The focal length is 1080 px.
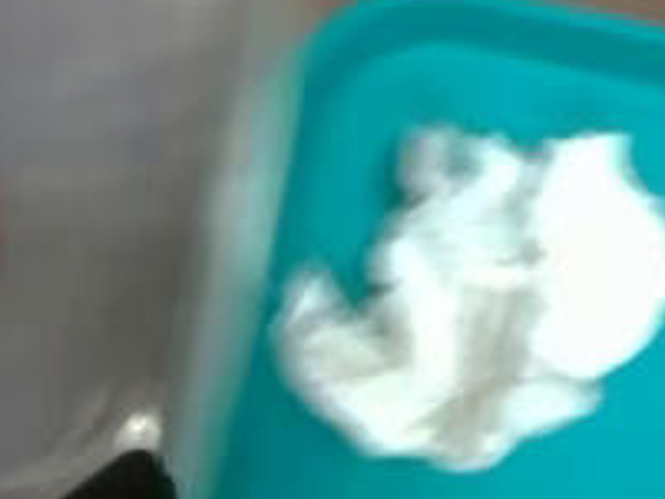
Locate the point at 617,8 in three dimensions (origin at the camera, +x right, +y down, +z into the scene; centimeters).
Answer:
(8.4, -7.1, 30.4)

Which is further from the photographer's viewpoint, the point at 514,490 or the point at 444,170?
the point at 514,490

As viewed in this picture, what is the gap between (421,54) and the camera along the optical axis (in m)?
0.297

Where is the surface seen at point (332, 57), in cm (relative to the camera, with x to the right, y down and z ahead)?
(0.0, -5.2, 29.2)

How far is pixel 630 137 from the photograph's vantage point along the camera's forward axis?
0.300 m

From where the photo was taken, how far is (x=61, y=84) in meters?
0.294

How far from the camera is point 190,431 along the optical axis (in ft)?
0.940

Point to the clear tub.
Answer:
[243, 160]

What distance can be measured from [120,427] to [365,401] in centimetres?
6.6

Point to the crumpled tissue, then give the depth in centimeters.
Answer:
(487, 299), 26.1 centimeters

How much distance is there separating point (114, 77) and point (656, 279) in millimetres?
155

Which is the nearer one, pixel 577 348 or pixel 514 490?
pixel 577 348

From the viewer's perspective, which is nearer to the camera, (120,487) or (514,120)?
(120,487)

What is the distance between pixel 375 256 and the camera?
11.60 inches

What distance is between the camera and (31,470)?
0.953ft

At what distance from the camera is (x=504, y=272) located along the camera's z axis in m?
0.258

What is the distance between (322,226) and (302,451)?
6.0 cm

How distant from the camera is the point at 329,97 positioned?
29.6 cm

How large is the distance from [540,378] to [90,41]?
0.149 meters
